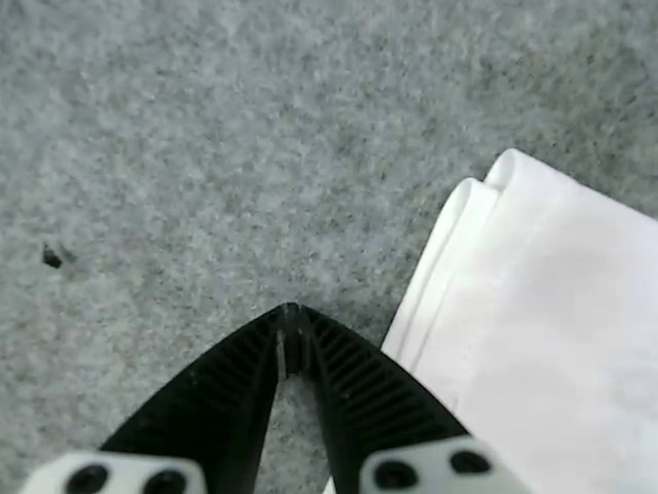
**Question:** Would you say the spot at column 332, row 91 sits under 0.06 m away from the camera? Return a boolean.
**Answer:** false

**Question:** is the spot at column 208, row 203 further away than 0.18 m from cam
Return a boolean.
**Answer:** false

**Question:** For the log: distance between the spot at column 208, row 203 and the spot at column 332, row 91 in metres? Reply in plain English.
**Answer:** As the crow flies, the spot at column 208, row 203 to the spot at column 332, row 91 is 0.042 m.

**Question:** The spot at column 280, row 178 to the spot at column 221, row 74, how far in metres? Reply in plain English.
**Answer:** A string stretched from the spot at column 280, row 178 to the spot at column 221, row 74 would measure 0.029 m.

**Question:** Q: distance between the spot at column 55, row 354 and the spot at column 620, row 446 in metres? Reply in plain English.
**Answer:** Going straight from the spot at column 55, row 354 to the spot at column 620, row 446 covers 0.159 m.

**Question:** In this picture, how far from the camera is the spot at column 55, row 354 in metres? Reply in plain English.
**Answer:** The distance between the lens and the spot at column 55, row 354 is 0.124 m.

